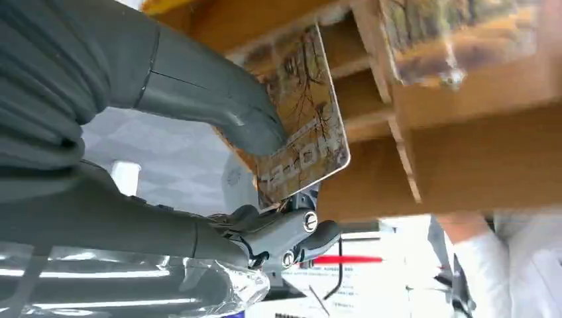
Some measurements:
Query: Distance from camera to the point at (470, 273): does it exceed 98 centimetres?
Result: no
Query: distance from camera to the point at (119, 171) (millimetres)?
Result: Approximately 2772 millimetres.
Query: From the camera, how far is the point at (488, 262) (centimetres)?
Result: Roughly 61.6 centimetres from the viewpoint.
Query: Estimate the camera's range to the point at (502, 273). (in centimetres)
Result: That's 60.0 centimetres.
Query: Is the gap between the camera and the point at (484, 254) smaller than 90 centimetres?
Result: yes
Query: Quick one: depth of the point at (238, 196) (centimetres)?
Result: It's about 128.0 centimetres away.
